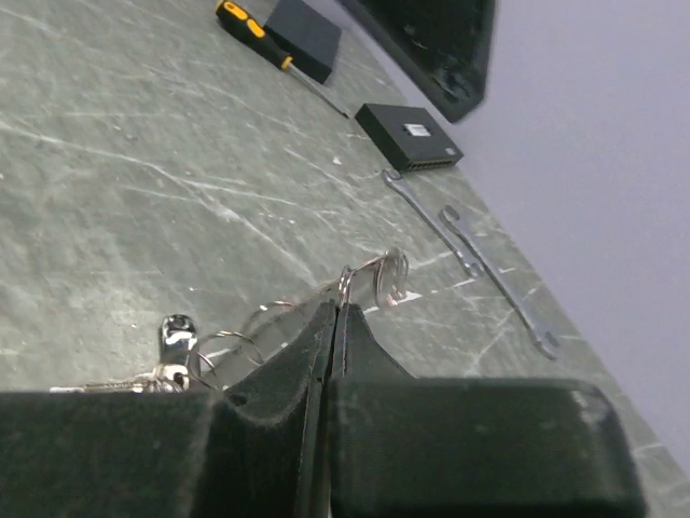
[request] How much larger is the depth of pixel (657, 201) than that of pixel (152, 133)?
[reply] around 16.0 cm
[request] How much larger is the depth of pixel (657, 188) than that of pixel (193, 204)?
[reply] around 17.9 cm
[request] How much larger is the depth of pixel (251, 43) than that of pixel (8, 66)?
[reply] around 21.9 cm
